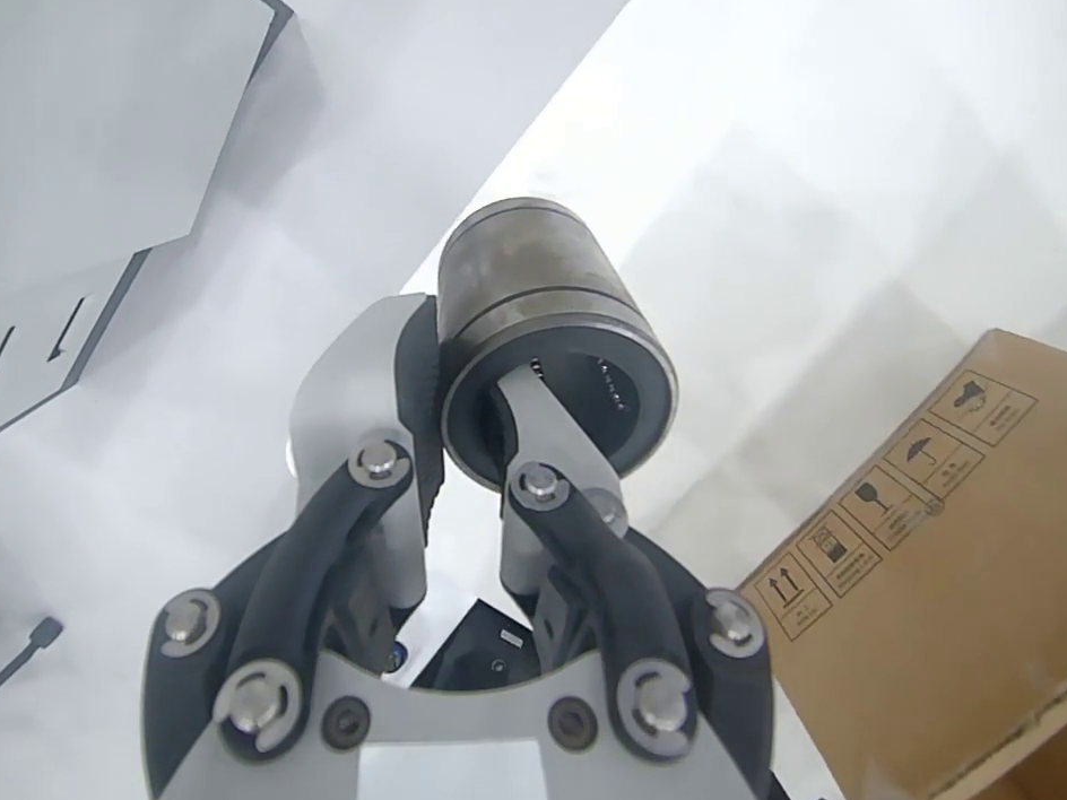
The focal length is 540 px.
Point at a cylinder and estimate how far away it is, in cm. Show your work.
Position in the image: (534, 290)
Opposite edges: (441, 352), (649, 326)
Span in the image = sqrt((649 - 441)**2 + (352 - 326)**2) = 210 px
Real span ~ 4.7 cm
Depth = focal length * real span / span in the image = 540 * 4.7 / 210 = 12.1 cm
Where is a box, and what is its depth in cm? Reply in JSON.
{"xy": [1000, 626], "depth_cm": 22.2}
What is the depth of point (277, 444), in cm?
100.7
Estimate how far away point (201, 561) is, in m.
1.098
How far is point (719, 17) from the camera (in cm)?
25.0
